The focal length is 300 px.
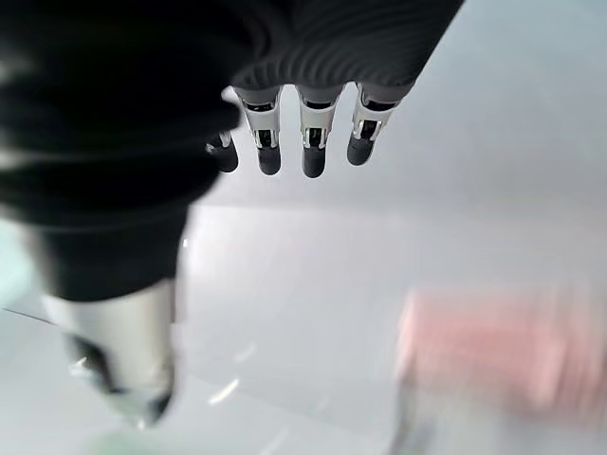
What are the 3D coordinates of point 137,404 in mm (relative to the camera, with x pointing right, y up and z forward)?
(-42, -45, 84)

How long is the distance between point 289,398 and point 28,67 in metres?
0.72

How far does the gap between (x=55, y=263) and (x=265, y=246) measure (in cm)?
96.8

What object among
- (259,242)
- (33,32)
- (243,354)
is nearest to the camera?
(33,32)

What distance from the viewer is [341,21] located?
6.0 centimetres

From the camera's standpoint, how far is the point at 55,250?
0.201 feet

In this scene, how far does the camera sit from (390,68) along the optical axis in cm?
7.6

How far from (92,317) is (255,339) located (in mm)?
762

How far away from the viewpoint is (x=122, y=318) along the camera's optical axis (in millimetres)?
73

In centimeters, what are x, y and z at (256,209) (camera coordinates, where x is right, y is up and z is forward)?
(-12.0, 12.0, 110.7)

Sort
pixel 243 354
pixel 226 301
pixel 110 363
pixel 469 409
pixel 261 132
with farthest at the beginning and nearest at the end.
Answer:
pixel 226 301 > pixel 243 354 > pixel 469 409 > pixel 261 132 > pixel 110 363

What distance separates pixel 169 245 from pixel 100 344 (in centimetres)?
3.0

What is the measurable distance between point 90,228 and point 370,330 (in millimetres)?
778

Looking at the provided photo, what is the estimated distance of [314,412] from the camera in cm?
62.7

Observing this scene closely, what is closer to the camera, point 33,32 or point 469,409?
point 33,32

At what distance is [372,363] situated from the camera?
2.287 feet

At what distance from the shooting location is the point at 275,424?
62.1 centimetres

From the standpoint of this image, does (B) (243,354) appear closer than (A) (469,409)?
No

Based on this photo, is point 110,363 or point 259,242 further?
point 259,242

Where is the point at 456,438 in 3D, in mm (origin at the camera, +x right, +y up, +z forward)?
(310, -364, 556)

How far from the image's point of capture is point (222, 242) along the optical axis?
1.06 metres

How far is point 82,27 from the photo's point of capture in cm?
4.5

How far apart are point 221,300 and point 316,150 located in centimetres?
80.2
